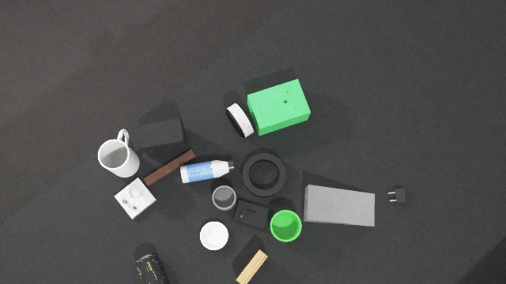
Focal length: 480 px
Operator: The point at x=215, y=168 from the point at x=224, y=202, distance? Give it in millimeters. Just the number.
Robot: 88
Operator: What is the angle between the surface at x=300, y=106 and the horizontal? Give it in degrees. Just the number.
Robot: 1
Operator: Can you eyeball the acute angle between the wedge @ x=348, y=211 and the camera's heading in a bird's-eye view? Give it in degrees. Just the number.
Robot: 89
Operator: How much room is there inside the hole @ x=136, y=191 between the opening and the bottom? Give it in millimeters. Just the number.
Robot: 8
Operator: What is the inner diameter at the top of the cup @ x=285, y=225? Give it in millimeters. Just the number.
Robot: 65
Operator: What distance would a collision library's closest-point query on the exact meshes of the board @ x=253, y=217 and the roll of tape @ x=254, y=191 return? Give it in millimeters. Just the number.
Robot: 21
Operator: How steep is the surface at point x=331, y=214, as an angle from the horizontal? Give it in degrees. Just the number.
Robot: 21
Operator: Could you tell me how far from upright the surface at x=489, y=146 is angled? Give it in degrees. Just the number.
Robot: 90
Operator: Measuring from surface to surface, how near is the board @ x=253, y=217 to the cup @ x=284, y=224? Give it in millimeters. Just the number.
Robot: 12
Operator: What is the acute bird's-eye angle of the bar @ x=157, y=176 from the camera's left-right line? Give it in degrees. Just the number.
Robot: 33
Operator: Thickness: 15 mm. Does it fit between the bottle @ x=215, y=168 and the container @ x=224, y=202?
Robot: Yes.
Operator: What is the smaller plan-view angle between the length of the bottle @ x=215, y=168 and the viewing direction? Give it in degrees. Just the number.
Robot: 76
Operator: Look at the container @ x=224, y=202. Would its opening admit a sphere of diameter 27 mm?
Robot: Yes.
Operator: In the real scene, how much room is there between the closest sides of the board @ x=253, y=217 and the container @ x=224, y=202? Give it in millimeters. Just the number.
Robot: 6
